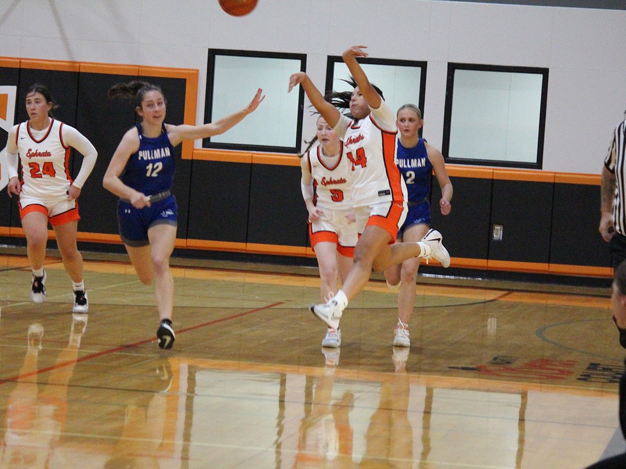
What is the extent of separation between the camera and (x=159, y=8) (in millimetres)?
23733

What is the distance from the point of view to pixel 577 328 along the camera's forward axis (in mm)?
15893

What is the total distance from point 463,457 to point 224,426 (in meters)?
1.15

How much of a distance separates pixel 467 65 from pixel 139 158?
1183 cm

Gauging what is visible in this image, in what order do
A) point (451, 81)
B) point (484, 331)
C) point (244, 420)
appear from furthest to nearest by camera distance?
point (451, 81)
point (484, 331)
point (244, 420)

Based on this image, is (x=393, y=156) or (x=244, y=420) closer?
(x=244, y=420)

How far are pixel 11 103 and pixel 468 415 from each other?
53.1 ft

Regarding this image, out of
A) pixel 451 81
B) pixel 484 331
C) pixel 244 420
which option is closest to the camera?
pixel 244 420

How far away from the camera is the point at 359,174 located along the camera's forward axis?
11.8m

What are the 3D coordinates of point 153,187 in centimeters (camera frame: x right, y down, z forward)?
(-106, -31, 1206)

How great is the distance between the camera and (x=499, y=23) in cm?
2300

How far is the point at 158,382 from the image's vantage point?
9.60 metres

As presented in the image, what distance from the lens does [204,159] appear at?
78.4 ft

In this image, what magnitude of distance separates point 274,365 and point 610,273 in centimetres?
1278

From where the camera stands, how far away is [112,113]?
2403 cm

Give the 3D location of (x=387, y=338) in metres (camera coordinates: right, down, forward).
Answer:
(0.56, 0.78, 13.69)

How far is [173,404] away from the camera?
28.1ft

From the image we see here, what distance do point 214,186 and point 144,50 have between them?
79.0 inches

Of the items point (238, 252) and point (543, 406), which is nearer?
point (543, 406)

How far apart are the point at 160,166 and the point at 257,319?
9.79 ft

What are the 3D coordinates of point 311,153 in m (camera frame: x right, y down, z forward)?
(-0.01, -0.57, 12.86)

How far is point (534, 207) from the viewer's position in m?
23.2
